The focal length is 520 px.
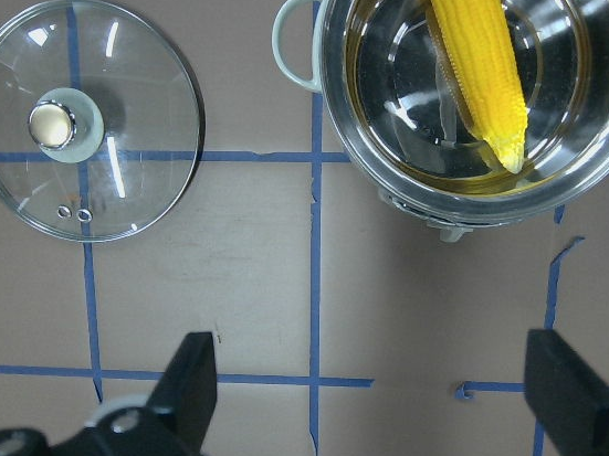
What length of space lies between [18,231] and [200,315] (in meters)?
0.210

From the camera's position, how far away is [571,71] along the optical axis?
0.417 metres

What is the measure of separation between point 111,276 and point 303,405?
246mm

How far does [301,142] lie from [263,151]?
0.038m

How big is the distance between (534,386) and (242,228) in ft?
1.365

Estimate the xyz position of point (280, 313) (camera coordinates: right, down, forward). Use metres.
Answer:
(-0.025, 0.089, 0.543)

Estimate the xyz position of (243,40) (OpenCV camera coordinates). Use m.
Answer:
(-0.058, -0.180, 0.497)

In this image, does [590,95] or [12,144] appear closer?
[590,95]

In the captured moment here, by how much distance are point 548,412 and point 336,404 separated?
0.451 meters

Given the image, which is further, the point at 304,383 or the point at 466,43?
the point at 304,383

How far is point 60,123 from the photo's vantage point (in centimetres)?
46.7

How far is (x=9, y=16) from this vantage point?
51.7 cm

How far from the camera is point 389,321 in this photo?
531 millimetres

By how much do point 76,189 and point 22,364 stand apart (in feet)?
0.686

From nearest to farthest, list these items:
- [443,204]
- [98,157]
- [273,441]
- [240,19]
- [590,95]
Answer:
[443,204] < [590,95] < [240,19] < [98,157] < [273,441]

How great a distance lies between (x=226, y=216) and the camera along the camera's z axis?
1.740ft

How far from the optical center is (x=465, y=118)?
17.65 inches

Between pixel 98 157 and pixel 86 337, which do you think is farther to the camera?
pixel 86 337

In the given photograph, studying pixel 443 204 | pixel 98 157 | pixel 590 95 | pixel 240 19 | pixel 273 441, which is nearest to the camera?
pixel 443 204

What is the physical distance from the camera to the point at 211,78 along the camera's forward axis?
0.507 m

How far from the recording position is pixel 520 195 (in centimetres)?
37.0

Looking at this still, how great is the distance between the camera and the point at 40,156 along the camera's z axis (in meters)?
0.540

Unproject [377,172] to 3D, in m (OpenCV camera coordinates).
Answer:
(0.054, -0.041, 0.377)
